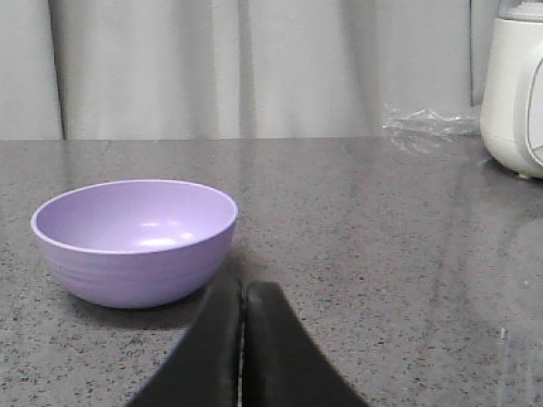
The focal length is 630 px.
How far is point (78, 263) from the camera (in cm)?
36.1
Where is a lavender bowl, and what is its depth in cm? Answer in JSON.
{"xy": [135, 267], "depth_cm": 35.6}
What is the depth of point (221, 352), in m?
0.090
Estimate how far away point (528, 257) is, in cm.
48.5
